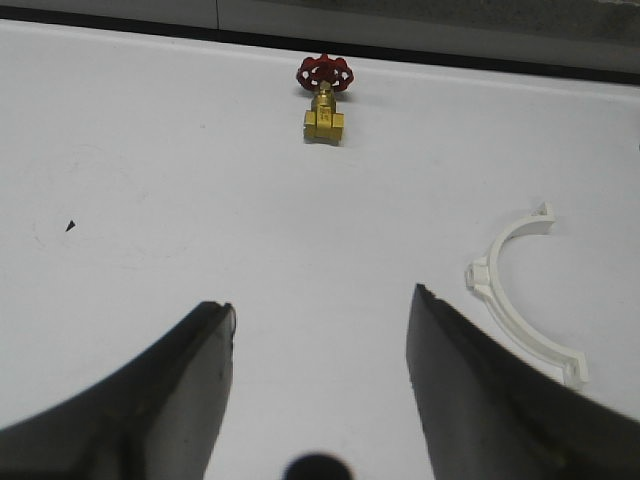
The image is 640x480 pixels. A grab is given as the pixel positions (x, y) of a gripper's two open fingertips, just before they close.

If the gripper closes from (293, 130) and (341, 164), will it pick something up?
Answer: No

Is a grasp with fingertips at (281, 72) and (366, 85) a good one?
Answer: Yes

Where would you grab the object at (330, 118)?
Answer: [[302, 104], [350, 133]]

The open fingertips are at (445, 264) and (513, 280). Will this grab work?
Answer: Yes

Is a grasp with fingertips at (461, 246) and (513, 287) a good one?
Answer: Yes

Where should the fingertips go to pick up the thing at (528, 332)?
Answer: [[454, 277], [506, 284]]

